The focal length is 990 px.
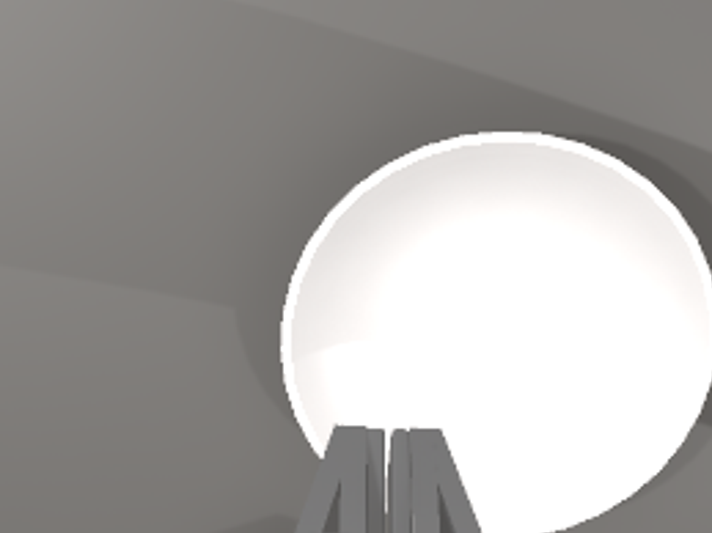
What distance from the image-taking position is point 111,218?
33.1 cm

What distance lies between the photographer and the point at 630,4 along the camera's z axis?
0.31 m

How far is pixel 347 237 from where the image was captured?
315 millimetres

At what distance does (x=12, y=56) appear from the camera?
1.033 feet

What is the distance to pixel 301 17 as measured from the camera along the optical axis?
0.31 meters

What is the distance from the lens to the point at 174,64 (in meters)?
0.32

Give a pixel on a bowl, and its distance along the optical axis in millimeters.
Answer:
(507, 322), 337 millimeters

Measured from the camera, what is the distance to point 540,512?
0.34m

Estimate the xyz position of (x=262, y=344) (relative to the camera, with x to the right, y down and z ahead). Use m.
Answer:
(-0.032, 0.027, 0.344)

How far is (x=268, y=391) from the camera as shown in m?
0.35

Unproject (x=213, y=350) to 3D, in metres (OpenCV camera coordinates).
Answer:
(-0.050, 0.029, 0.345)

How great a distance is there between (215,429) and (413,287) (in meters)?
0.09
